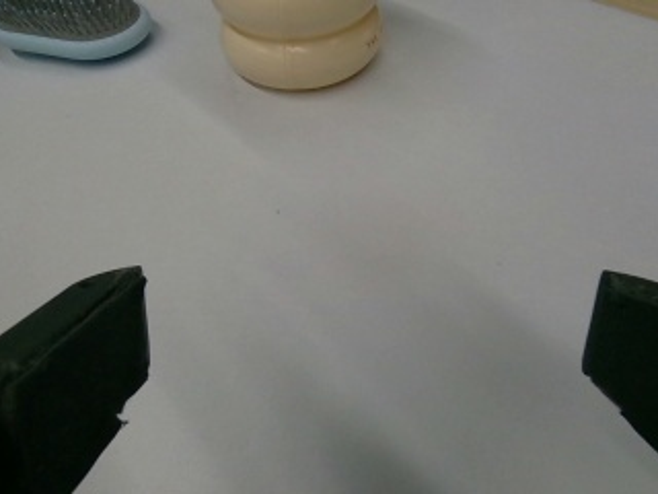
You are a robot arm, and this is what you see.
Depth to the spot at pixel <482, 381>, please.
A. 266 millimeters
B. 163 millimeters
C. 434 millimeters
B. 163 millimeters

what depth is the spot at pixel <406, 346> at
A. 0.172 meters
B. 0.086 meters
A. 0.172 meters

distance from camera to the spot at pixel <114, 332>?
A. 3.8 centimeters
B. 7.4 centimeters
B. 7.4 centimeters

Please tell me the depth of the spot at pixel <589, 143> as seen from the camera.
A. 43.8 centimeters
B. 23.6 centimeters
B. 23.6 centimeters

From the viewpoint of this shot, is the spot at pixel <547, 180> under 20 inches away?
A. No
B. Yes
B. Yes

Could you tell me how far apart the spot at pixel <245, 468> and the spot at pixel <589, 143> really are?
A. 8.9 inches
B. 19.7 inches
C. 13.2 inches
A. 8.9 inches

